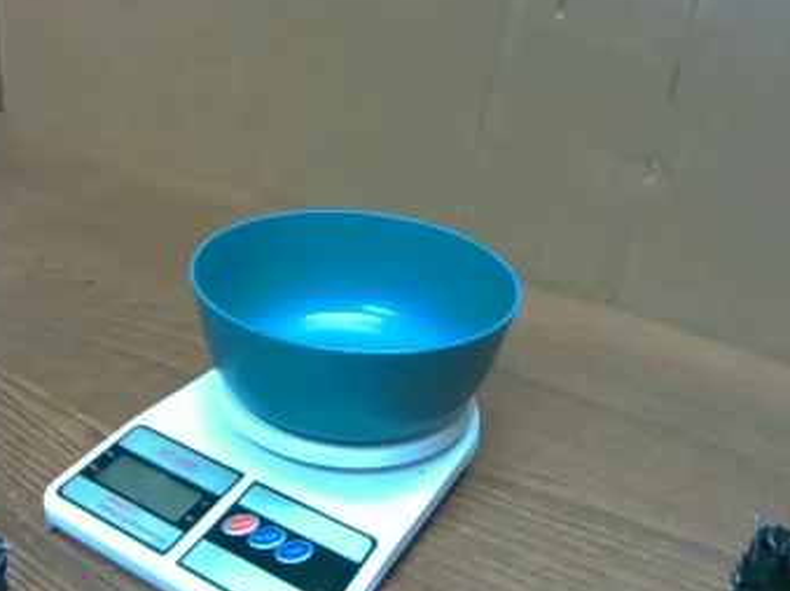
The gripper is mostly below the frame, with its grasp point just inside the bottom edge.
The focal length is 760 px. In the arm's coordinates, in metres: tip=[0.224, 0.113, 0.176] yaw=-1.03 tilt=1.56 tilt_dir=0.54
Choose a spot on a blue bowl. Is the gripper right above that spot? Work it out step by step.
Blue bowl: pixel (358, 302)
Spot straight below the gripper: below the picture
Error right in the picture ≈ 0.004 m
Error up in the picture ≈ 0.346 m
Picture right, in the arm's axes = (cos(yaw), sin(yaw)) = (cos(-1.03), sin(-1.03)) = (0.515, -0.857)
Picture up, in the arm's axes = (-sin(yaw), cos(yaw)) = (0.857, 0.515)
Move = error right × picture right + error up × picture up = 0.004 × (0.515, -0.857) + 0.346 × (0.857, 0.515) = (0.299, 0.175) m
Goal = tip + move = (0.224, 0.113) + (0.299, 0.175) = (0.523, 0.288) m
Distance to move = √(0.299² + 0.175²) = 0.346 m
Lined up (within 0.02 m)? 0.346 ≥ 0.02, so no
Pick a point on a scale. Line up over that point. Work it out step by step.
Scale: pixel (265, 519)
Spot straight below the gripper: below the picture
Error right in the picture ≈ -0.031 m
Error up in the picture ≈ 0.190 m
Picture right, in the arm's axes = (cos(yaw), sin(yaw)) = (cos(-1.03), sin(-1.03)) = (0.515, -0.857)
Picture up, in the arm's axes = (-sin(yaw), cos(yaw)) = (0.857, 0.515)
Move = error right × picture right + error up × picture up = -0.031 × (0.515, -0.857) + 0.190 × (0.857, 0.515) = (0.147, 0.124) m
Goal = tip + move = (0.224, 0.113) + (0.147, 0.124) = (0.371, 0.237) m
Distance to move = √(0.147² + 0.124²) = 0.192 m
Already lined up (within 0.02 m)? 0.192 ≥ 0.02, so no
